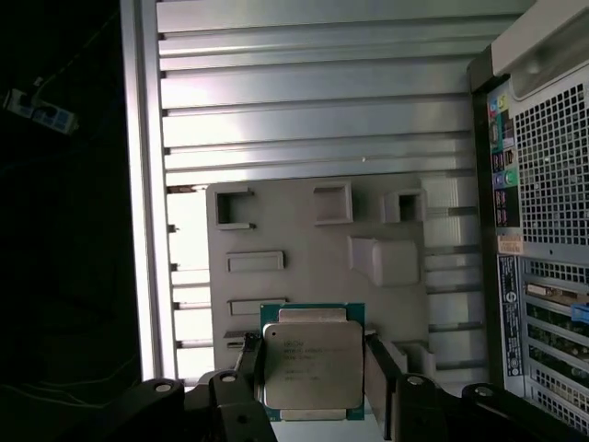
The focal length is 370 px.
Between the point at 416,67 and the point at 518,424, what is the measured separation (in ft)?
1.183

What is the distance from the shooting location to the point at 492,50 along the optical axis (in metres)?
0.315

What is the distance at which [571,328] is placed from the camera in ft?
0.936

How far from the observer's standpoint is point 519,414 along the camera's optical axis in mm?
92

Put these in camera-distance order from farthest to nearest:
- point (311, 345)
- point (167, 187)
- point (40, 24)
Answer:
1. point (40, 24)
2. point (167, 187)
3. point (311, 345)

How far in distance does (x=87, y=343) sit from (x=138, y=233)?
104.4cm

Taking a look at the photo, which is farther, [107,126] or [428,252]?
[107,126]

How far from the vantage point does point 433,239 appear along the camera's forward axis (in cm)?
37.2

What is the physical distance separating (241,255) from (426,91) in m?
0.251

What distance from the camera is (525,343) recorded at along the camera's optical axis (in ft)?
1.145

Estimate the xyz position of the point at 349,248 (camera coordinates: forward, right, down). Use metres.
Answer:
(0.365, 0.056, 0.020)

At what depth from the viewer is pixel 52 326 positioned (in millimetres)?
1193

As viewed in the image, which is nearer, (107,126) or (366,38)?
(366,38)

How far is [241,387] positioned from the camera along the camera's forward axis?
0.344 ft

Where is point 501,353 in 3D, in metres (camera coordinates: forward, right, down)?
(0.356, 0.205, 0.123)

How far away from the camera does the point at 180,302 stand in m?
0.373

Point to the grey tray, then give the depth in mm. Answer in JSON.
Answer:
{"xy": [294, 207], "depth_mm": 365}

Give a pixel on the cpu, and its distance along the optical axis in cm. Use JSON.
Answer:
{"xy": [313, 364], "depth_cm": 15.3}

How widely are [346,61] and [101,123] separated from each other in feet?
3.553
